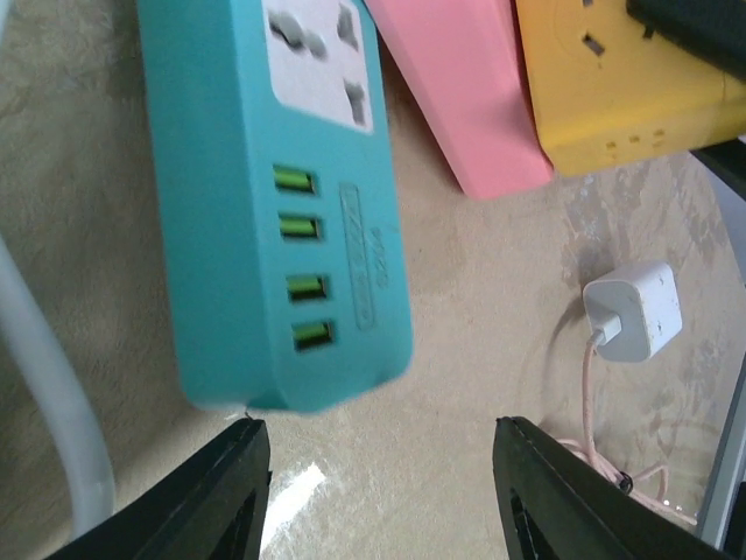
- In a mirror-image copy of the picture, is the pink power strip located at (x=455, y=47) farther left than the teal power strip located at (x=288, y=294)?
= yes
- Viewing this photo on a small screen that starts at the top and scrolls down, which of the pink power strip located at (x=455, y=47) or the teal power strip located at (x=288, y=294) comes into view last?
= the teal power strip
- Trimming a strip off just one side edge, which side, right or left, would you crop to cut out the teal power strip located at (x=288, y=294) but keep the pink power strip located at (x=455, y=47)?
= left
